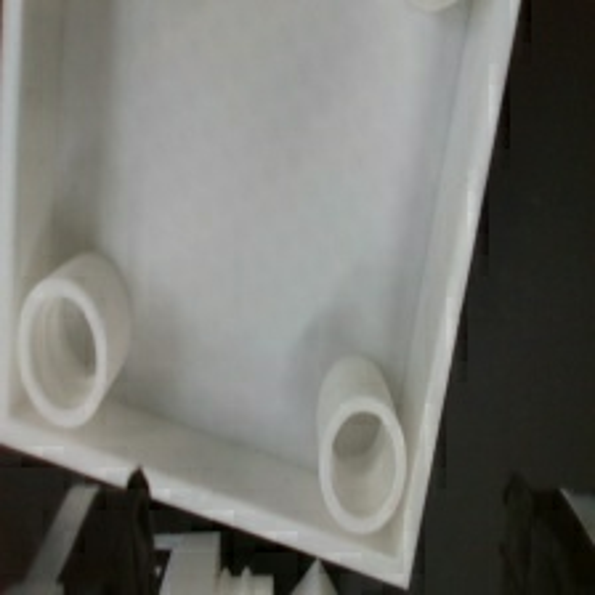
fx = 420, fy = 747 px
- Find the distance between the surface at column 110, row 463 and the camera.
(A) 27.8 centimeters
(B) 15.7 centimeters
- B
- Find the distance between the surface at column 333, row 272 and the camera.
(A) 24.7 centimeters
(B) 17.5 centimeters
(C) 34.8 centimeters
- B
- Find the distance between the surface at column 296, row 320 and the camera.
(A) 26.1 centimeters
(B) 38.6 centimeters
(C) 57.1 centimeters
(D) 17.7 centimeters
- D
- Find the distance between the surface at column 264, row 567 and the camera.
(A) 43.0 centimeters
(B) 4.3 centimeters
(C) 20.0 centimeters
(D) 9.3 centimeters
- C
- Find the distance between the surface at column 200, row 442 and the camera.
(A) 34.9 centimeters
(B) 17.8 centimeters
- B
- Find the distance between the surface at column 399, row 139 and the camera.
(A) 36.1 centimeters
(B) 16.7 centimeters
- B
